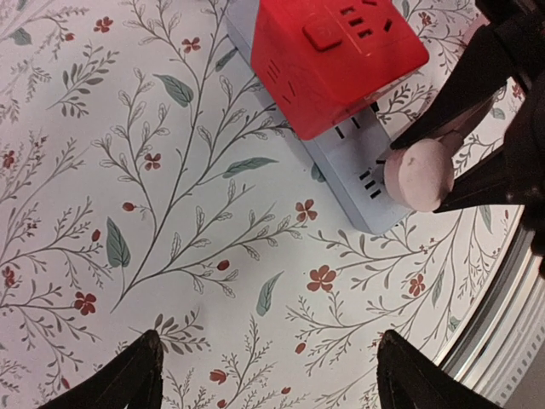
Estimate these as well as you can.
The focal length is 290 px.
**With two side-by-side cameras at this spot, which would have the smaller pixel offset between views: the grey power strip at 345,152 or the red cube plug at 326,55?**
the grey power strip

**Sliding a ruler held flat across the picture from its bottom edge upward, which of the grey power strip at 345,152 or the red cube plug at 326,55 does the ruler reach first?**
the grey power strip

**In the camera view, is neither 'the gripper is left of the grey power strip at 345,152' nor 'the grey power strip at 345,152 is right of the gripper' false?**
yes

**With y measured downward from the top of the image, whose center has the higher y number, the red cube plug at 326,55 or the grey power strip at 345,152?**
the grey power strip

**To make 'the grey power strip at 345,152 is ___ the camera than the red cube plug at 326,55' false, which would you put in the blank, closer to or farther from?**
closer to

